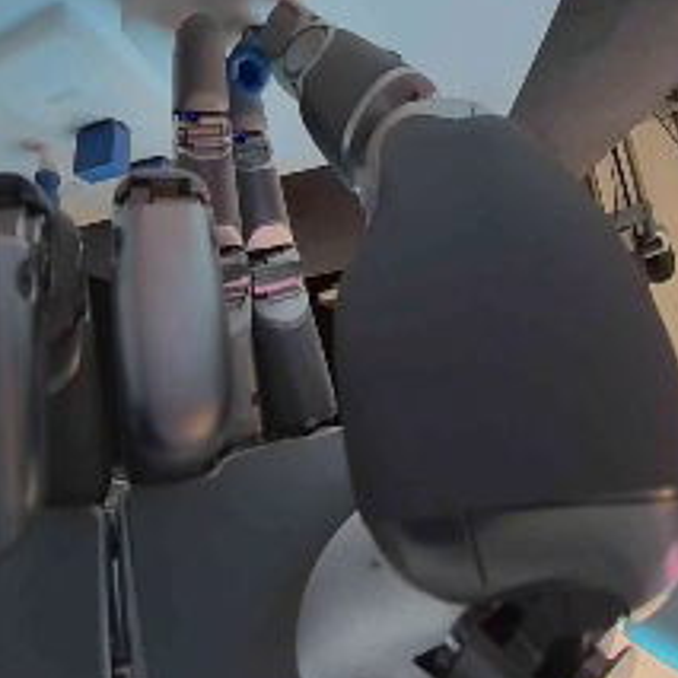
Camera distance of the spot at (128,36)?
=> approximately 11.0 centimetres
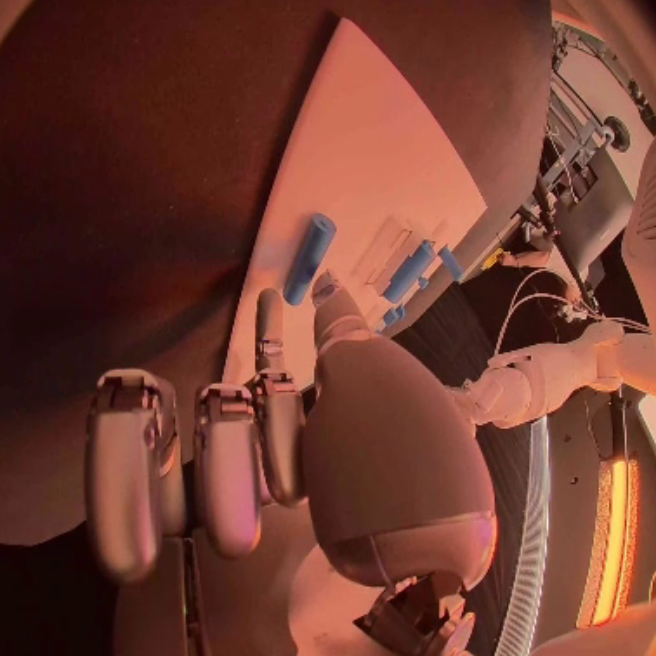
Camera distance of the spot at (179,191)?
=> approximately 6.8 centimetres
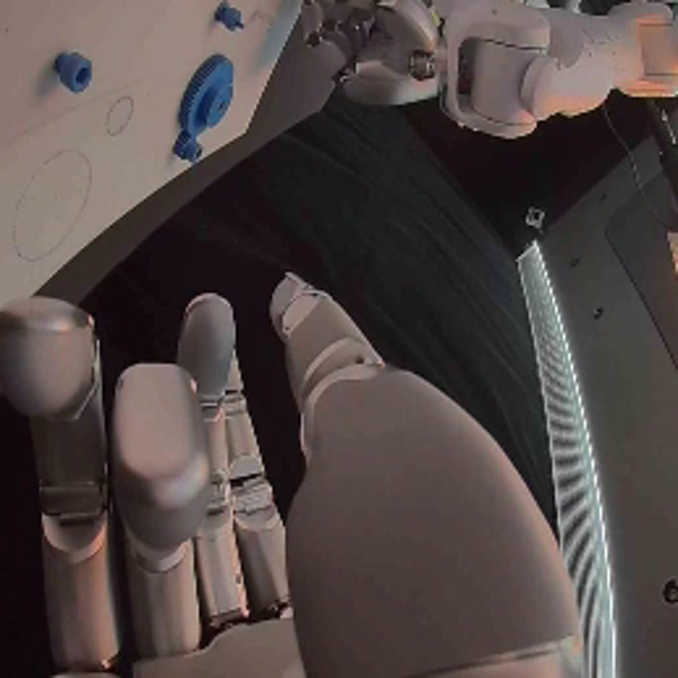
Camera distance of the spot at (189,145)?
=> approximately 28.2 centimetres
